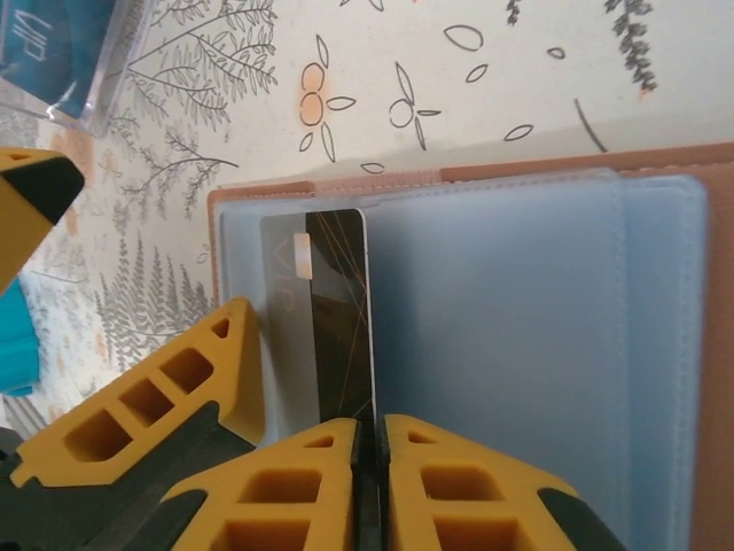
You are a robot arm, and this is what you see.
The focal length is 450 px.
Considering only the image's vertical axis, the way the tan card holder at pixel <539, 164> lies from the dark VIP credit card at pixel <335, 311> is up.
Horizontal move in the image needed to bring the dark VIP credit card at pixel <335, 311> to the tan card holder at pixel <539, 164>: right.
